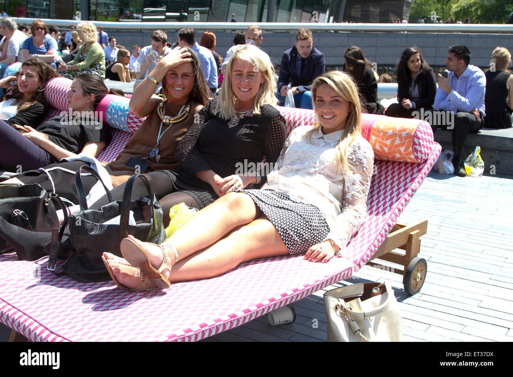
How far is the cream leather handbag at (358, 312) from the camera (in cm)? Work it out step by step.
Edges: (325, 311), (400, 311)
True size ≈ 36.2 cm
Size in the image = 400 − 325 = 75 px
Focal length ≈ 490 px
Distance = focal length × true size / size in the image = 490 × 36.2 / 75 = 236.5 cm
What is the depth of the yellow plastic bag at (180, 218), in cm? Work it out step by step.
Edges: (166, 237), (198, 209)
True size ≈ 25.2 cm
Size in the image = √((198 − 166)² + (237 − 209)²) = 43 px
Distance = focal length × true size / size in the image = 490 × 25.2 / 43 = 287.2 cm
